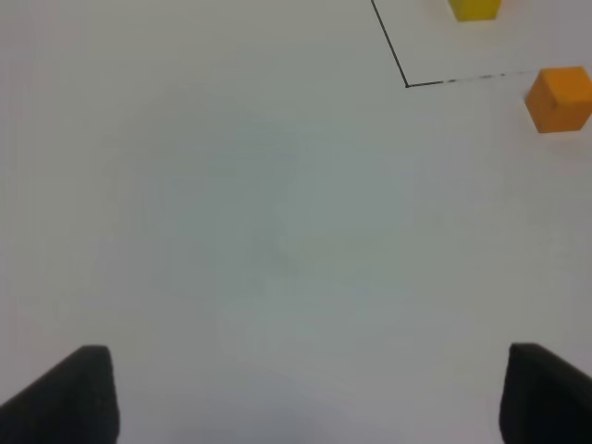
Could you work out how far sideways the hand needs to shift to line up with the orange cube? Roughly 8.5 in to the right.
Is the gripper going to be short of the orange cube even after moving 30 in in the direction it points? No
